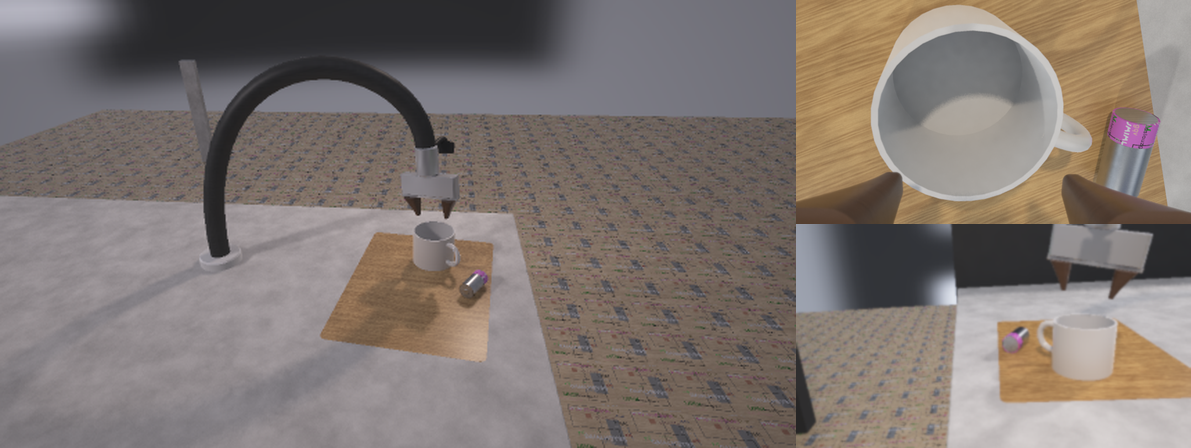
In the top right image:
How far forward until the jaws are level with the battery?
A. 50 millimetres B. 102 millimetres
B. 102 millimetres
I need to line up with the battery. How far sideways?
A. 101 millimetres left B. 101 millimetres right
B. 101 millimetres right
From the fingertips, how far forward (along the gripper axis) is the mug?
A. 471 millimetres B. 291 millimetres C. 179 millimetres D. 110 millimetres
D. 110 millimetres
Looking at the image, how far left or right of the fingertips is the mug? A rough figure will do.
11 millimetres left
